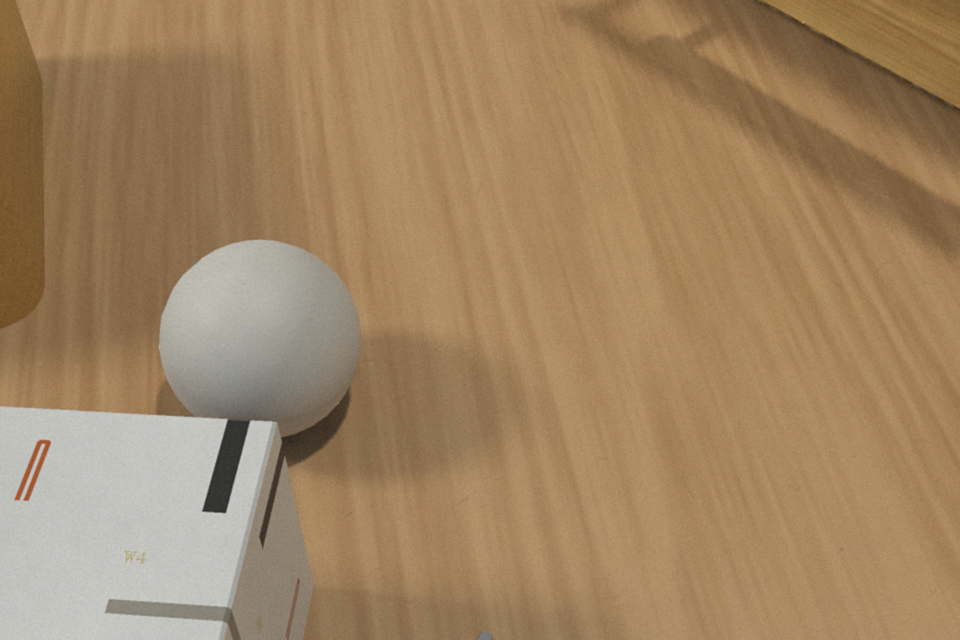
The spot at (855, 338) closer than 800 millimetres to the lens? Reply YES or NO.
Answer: YES
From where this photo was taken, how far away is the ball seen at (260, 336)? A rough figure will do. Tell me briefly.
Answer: Looks like 321 millimetres.
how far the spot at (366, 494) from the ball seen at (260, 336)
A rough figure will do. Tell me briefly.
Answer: Close to 54 millimetres.
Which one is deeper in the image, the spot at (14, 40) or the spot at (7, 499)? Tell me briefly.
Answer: That would be the spot at (14, 40).
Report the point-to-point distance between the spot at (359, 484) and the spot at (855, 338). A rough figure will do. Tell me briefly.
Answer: I get 150 millimetres.
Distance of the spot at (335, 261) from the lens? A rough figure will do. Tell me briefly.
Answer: 405 millimetres, roughly.
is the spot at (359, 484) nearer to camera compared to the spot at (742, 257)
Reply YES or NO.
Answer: YES
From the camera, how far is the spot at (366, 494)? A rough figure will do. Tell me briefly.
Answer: I'd estimate 345 millimetres.
